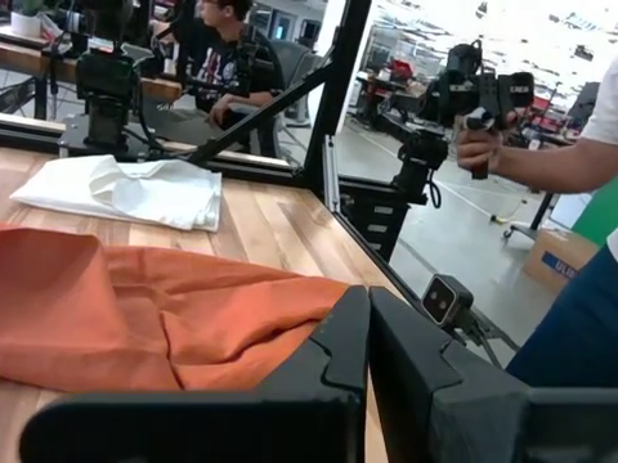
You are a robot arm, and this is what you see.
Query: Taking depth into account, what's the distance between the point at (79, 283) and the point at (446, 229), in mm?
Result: 3516 millimetres.
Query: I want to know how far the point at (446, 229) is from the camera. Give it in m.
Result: 3.571 metres.
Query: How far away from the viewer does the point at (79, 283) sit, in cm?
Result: 33.8 centimetres.
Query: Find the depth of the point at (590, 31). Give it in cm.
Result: 410.2 centimetres.
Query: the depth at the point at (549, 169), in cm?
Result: 64.3 centimetres.
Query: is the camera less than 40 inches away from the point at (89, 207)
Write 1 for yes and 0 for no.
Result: 1
